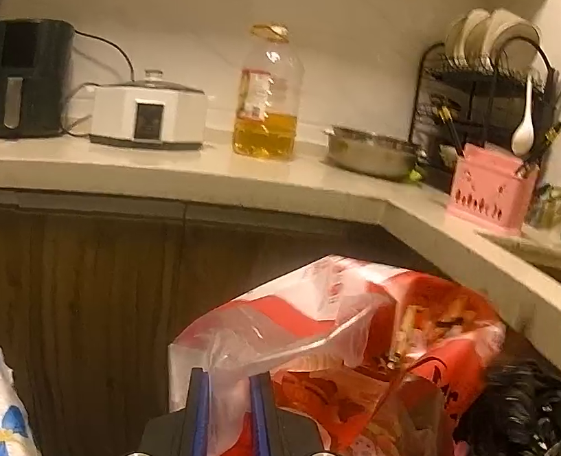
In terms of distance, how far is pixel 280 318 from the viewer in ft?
0.45

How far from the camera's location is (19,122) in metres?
0.82

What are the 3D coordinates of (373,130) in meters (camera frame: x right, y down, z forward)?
(0.294, -0.311, 1.298)

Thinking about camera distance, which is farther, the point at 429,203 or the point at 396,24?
the point at 396,24

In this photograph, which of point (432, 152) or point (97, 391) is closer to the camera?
point (97, 391)

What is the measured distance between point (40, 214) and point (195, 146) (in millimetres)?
422

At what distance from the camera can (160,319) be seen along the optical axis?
0.73 m

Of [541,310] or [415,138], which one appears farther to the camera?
[415,138]

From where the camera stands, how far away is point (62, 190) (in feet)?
2.05

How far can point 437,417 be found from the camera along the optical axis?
0.12m

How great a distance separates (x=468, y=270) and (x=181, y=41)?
983 millimetres

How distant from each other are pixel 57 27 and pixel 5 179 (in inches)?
19.85

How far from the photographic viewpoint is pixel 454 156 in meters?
1.12

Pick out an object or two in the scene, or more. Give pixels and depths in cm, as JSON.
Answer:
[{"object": "red bag", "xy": [380, 373], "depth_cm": 12.9}]

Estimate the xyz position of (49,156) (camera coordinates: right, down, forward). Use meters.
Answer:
(-0.387, -0.132, 0.639)

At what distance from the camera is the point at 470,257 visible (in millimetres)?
483

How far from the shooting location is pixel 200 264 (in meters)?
0.72

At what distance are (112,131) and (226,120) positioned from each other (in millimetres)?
405
